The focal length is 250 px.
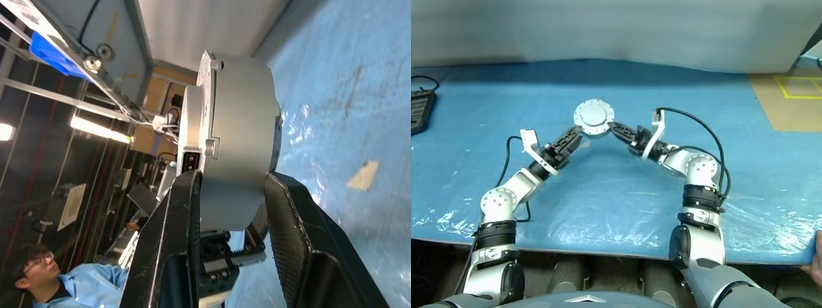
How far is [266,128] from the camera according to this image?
96 mm

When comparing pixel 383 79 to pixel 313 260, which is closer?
pixel 313 260

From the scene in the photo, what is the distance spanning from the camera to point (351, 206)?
206 millimetres

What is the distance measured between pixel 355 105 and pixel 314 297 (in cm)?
22.6

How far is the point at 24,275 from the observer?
1.01m

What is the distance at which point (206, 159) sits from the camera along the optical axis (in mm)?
93

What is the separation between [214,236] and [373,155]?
0.463 feet

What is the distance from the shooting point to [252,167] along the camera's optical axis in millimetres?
95

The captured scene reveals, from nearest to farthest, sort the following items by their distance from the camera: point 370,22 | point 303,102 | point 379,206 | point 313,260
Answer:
point 313,260
point 379,206
point 370,22
point 303,102

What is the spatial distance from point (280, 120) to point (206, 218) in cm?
5.1

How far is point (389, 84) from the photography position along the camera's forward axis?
0.678 feet

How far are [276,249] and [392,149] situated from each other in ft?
0.52

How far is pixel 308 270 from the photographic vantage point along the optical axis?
63 millimetres

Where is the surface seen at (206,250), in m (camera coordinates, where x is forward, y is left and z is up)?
(0.192, -0.002, -0.072)

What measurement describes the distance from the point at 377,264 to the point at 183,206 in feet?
0.54

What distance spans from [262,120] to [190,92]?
0.04 meters

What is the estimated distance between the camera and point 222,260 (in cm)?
19.2

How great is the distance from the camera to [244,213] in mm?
108

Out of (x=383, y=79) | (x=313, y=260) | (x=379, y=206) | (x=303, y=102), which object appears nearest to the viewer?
(x=313, y=260)

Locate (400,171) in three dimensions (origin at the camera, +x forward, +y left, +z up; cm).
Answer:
(17.3, -13.5, -1.1)

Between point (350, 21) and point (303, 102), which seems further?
point (303, 102)

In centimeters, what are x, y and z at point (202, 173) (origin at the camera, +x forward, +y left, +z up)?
(9.6, 0.1, -0.7)
